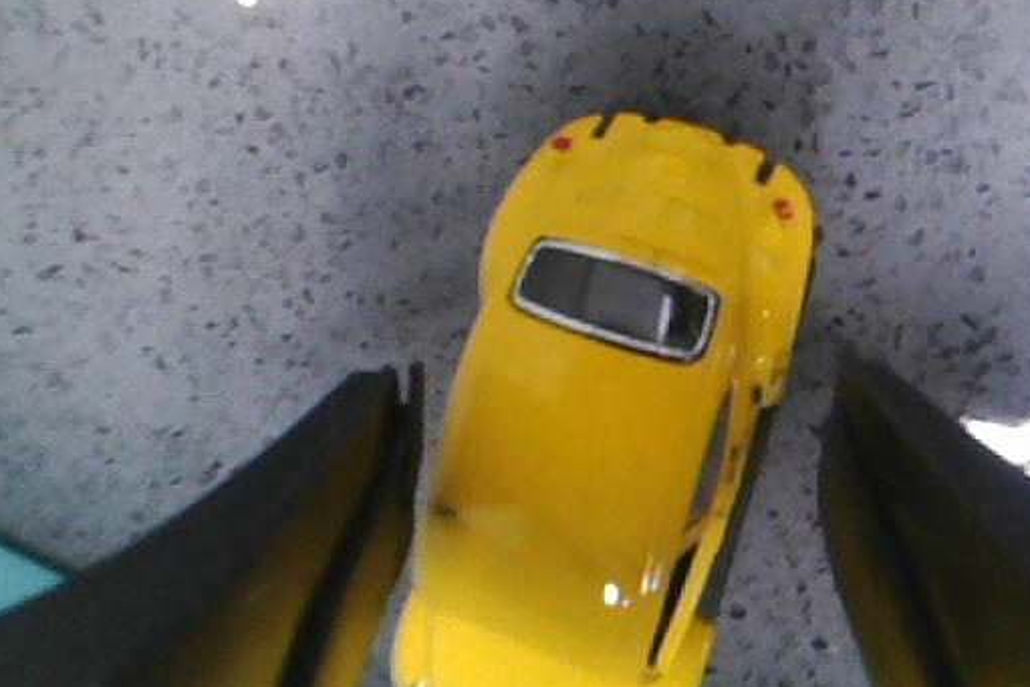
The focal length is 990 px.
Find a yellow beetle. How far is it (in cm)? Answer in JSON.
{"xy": [648, 264], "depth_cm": 11.2}
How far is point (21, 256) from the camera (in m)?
0.198
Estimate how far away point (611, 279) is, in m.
0.112
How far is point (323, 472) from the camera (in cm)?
8.9
